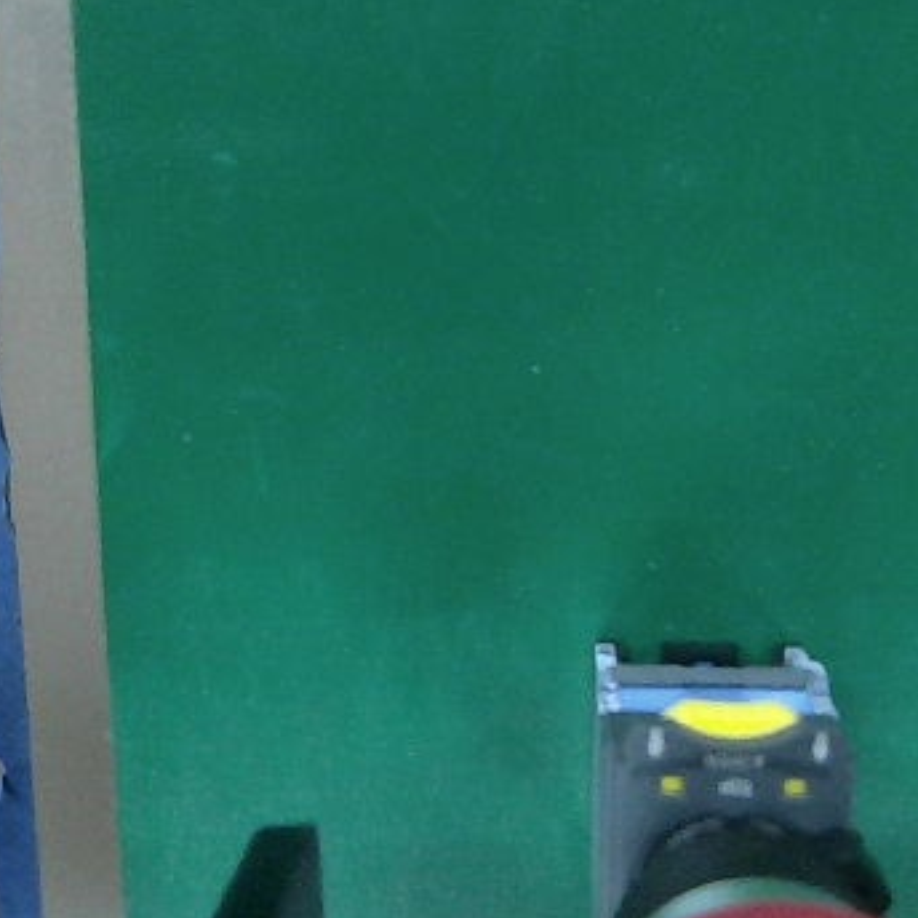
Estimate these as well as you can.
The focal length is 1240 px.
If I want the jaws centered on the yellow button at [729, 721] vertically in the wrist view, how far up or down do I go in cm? up 1.9 cm
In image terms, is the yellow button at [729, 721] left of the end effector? no
